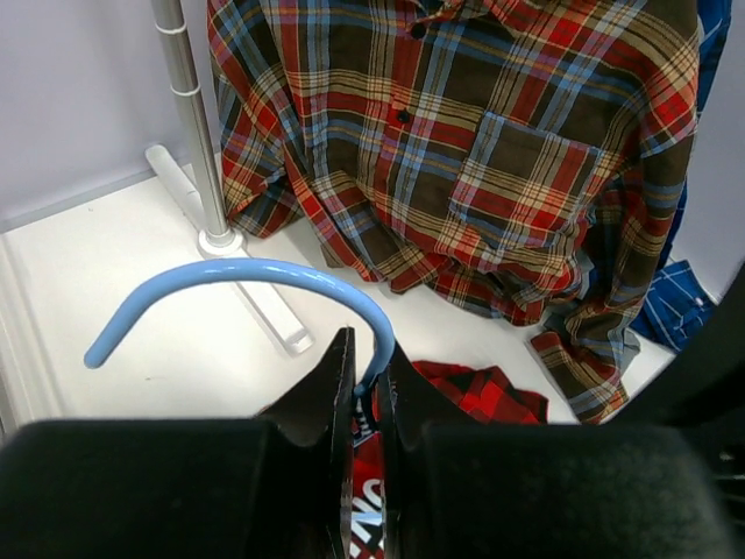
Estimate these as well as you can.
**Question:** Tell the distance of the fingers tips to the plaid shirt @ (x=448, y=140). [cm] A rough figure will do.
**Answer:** 35 cm

